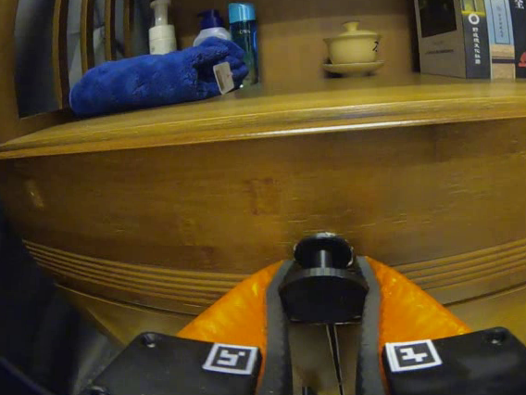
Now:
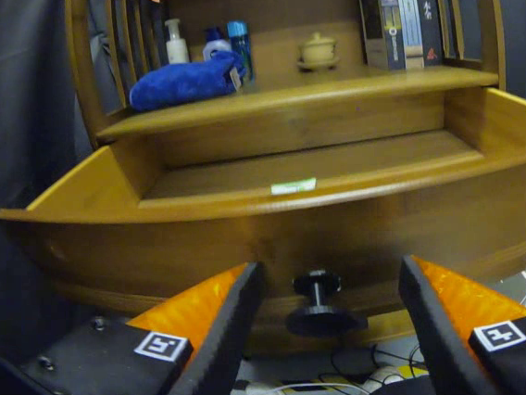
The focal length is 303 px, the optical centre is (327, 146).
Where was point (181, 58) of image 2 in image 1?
[164, 49]
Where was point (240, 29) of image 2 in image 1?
[245, 13]
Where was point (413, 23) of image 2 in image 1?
[501, 11]
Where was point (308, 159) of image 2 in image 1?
hidden
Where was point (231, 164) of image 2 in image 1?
hidden
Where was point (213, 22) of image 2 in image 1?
[213, 5]
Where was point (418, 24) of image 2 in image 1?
[507, 13]
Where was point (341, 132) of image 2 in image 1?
hidden
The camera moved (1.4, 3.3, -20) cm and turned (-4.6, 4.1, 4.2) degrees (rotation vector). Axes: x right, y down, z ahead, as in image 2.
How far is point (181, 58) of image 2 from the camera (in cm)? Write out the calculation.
Same point in image 1: (164, 49)
Lens distortion: too large to triangulate
Estimated depth ~ 58.9 cm
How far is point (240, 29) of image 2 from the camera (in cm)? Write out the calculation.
Same point in image 1: (245, 13)
Lens distortion: too large to triangulate
Estimated depth ~ 57.5 cm
